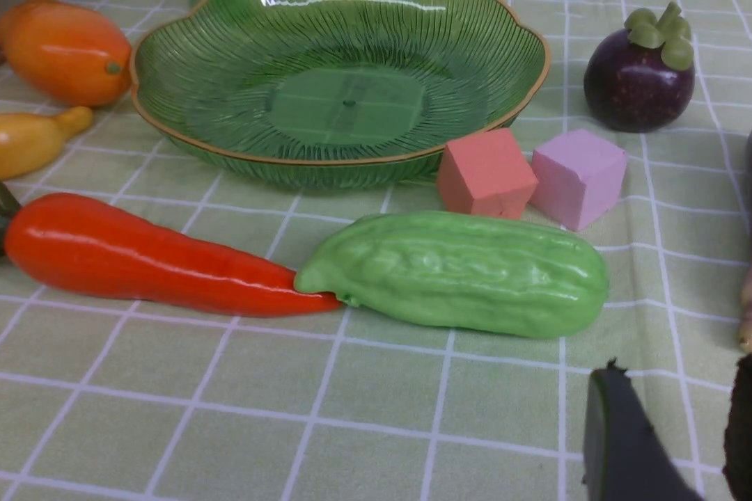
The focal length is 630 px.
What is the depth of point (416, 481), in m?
0.227
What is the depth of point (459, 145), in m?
0.307
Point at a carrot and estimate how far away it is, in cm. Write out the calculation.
Position in the image: (148, 257)
Endpoints: (8, 228), (339, 302)
Apparent size = √((339 − 8)² + (302 − 228)²) = 339 px
Real size ≈ 14.2 cm
Depth = focal length × real size / apparent size = 630 × 14.2 / 339 = 26.4 cm
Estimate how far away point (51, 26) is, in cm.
37.1
